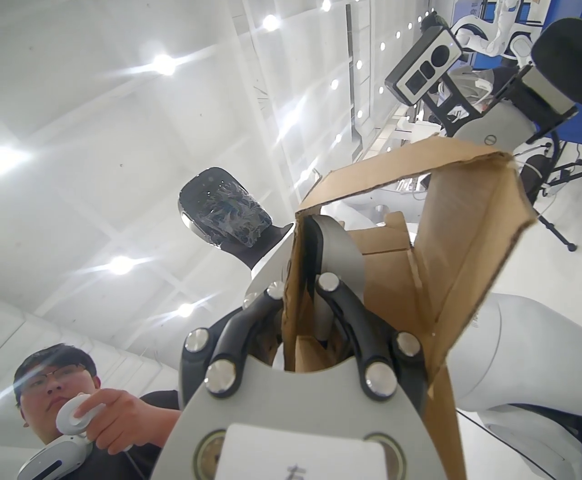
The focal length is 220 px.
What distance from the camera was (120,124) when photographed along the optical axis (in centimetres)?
237.9

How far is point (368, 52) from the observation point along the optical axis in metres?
4.954

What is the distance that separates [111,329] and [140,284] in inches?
33.52

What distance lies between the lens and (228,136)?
3324 mm

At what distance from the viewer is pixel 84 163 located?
2.266 meters

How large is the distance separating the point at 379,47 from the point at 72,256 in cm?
728.0

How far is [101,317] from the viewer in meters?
2.913

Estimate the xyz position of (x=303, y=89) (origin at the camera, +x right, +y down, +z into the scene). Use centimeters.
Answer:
(13.0, -258.7, 407.0)

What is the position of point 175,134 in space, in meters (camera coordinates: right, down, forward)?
(-1.621, -1.229, 2.816)

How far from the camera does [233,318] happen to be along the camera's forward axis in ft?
0.257

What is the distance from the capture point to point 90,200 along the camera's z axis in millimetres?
2417

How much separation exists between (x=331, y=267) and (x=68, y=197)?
343.8 cm

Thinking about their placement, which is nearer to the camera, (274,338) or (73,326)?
(274,338)

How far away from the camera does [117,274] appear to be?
289.1 centimetres

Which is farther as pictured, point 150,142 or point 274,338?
point 150,142

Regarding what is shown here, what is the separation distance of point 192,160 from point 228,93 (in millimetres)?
1109

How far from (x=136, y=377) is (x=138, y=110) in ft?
12.929

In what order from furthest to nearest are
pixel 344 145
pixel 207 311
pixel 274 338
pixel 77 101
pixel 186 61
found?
pixel 344 145 → pixel 207 311 → pixel 186 61 → pixel 77 101 → pixel 274 338

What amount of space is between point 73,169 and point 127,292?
1813 mm

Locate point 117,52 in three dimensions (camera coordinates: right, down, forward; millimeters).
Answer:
(-1976, -1900, 2130)

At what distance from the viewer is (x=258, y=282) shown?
96 millimetres

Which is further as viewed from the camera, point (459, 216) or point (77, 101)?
point (77, 101)

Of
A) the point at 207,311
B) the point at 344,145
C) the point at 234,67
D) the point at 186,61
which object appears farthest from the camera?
the point at 344,145
